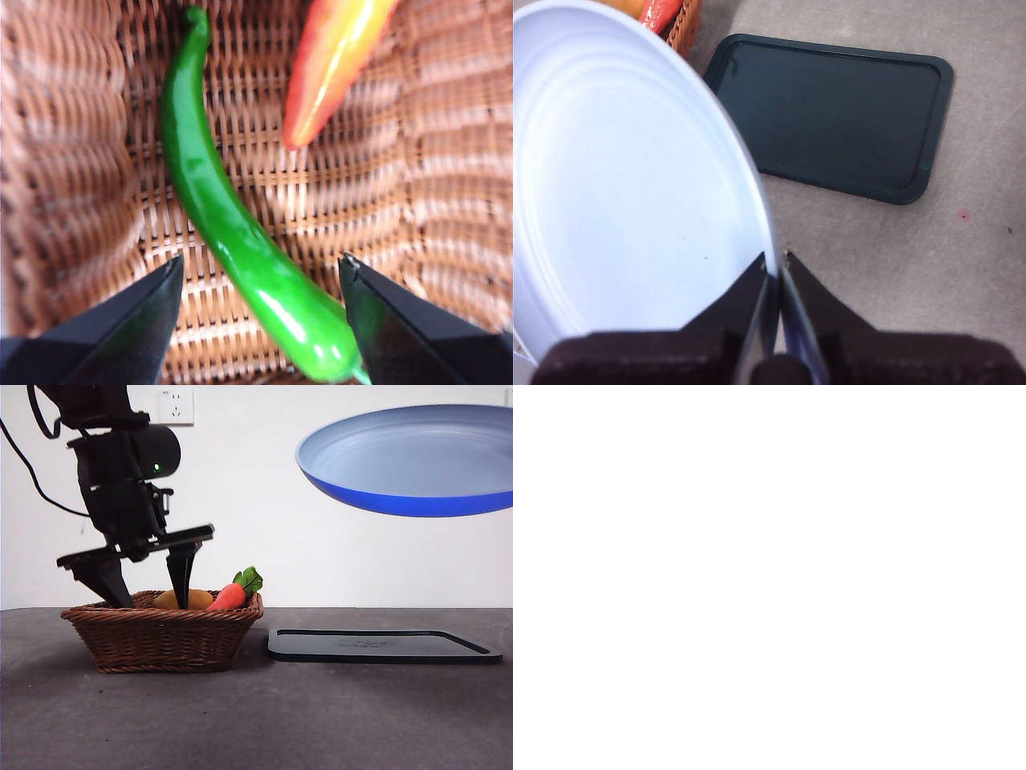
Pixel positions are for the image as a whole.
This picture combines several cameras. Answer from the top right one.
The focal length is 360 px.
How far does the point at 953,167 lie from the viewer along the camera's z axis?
0.335 metres

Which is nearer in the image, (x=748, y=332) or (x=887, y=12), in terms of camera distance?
(x=748, y=332)

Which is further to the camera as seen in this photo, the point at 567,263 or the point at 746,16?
the point at 746,16

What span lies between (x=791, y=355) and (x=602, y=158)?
0.470ft

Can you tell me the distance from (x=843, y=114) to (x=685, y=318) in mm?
271

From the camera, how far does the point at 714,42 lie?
0.451 m

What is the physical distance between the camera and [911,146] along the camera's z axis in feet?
1.138

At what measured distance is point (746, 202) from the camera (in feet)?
0.457

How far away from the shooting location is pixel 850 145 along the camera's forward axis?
0.361m

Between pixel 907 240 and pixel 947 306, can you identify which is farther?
pixel 907 240

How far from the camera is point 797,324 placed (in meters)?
0.096

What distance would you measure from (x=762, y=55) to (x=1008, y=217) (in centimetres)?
30.2

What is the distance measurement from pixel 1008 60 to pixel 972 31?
1.97 inches

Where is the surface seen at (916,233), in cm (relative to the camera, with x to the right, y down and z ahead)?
(12.5, 3.8, 32.2)

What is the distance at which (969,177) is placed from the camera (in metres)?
0.329

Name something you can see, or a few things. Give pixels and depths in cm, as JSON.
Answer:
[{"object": "blue plate", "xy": [617, 185], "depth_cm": 17.5}]

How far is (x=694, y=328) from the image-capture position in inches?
3.12

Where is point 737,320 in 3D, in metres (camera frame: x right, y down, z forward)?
(-0.009, 0.030, 0.084)
